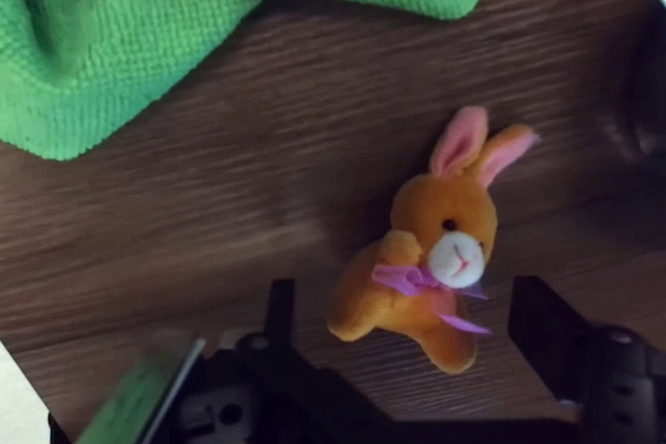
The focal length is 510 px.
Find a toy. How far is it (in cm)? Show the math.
Position in the image: (424, 235)
Edges: (402, 334), (473, 107)
Size in pixels = √((473 - 402)² + (334 - 107)²) = 238 px
True size ≈ 7.9 cm
Distance from the camera = focal length × true size / size in pixels = 510 × 7.9 / 238 = 16.9 cm
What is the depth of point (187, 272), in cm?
19.8
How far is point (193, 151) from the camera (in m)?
0.174
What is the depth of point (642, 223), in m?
0.201
